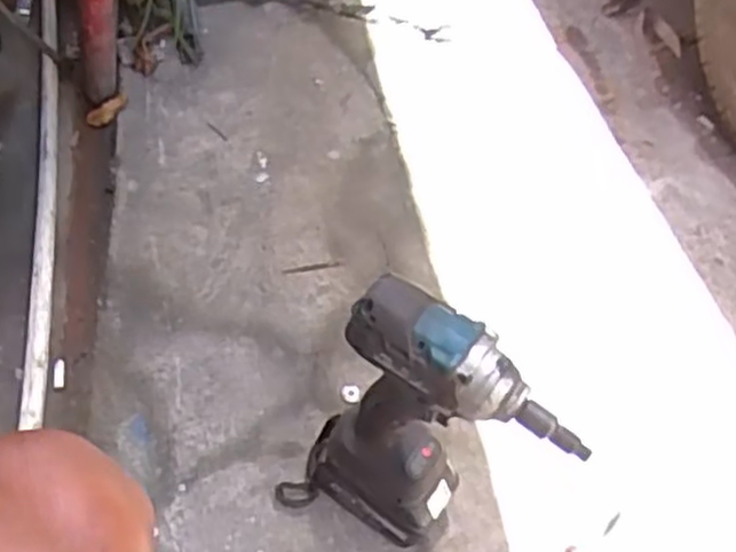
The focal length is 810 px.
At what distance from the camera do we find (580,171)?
3.508 feet

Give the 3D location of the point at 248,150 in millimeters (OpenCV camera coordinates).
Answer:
(-143, -150, 960)

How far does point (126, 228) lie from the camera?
2.794 ft

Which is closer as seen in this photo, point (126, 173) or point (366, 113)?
point (126, 173)

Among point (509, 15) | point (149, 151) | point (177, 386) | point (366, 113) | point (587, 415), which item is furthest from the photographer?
point (509, 15)

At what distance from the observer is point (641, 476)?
78.2 cm

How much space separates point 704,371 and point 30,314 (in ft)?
2.254

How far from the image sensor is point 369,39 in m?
1.091

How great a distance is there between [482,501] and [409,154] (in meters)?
0.491

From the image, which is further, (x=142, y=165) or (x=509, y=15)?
(x=509, y=15)

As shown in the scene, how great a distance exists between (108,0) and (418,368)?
570 mm

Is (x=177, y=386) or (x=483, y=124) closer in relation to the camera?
(x=177, y=386)

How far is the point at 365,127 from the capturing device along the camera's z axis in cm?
100.7

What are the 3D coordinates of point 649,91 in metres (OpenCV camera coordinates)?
(0.380, -0.252, 1.167)

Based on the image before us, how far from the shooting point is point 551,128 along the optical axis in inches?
43.23

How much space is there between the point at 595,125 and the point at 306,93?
382mm

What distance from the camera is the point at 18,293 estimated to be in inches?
30.92

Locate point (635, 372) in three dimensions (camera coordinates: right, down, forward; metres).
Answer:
(0.274, 0.100, 0.880)

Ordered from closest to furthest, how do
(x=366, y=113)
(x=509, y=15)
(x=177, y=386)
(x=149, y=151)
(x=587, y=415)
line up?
(x=177, y=386) < (x=587, y=415) < (x=149, y=151) < (x=366, y=113) < (x=509, y=15)

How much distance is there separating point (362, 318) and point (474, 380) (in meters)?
0.083

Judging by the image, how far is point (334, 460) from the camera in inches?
26.94

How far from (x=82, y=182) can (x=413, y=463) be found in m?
0.493

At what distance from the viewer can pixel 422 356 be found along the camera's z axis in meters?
0.546
